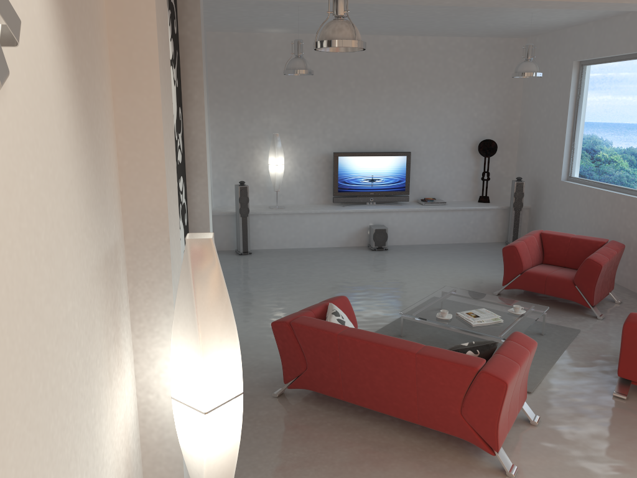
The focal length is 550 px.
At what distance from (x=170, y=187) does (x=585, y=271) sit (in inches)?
204

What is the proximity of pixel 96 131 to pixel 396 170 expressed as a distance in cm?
790

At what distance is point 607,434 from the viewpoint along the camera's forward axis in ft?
13.1

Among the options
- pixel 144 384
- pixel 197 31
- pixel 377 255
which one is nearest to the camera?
pixel 144 384

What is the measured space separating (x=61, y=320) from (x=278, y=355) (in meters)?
3.78

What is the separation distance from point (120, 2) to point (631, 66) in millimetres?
7140

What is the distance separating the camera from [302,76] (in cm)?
928

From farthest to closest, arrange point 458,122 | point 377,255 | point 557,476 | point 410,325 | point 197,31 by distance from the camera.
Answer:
point 458,122 > point 377,255 > point 410,325 > point 197,31 > point 557,476

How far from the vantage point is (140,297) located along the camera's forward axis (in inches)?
100

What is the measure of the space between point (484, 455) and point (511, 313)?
2.09 m

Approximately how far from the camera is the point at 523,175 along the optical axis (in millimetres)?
9881

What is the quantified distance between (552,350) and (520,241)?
1.84m

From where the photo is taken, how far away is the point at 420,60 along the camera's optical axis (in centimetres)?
948

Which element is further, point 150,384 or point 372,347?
point 372,347

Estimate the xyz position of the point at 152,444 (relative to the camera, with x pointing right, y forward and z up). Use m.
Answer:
(-0.82, 2.72, -1.01)

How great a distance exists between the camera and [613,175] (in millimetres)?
7661

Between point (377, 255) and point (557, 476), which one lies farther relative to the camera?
point (377, 255)

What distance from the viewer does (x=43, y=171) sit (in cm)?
151

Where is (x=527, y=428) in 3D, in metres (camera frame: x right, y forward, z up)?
(1.55, 4.07, -1.40)

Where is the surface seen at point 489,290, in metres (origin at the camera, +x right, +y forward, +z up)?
(2.21, 7.15, -0.67)

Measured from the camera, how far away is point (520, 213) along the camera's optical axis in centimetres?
935

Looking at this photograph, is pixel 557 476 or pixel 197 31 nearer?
pixel 557 476

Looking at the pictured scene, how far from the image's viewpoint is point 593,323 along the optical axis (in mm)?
6080
